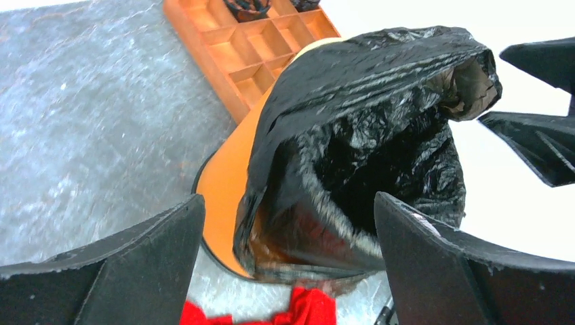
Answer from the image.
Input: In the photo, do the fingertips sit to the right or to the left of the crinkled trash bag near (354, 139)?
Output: left
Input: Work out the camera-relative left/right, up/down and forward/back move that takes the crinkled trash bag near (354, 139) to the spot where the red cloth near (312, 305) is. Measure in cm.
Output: left 1.6cm / down 23.1cm / forward 21.9cm
